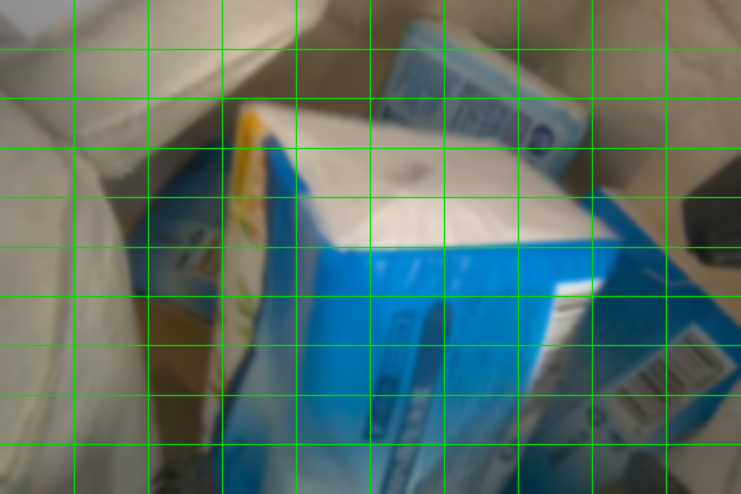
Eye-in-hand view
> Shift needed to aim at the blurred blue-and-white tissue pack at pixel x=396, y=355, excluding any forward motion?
Adjust 0.5 cm to the left and 2.2 cm up.
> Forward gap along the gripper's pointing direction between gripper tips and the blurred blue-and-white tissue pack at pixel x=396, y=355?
Approximately 1.0 cm.
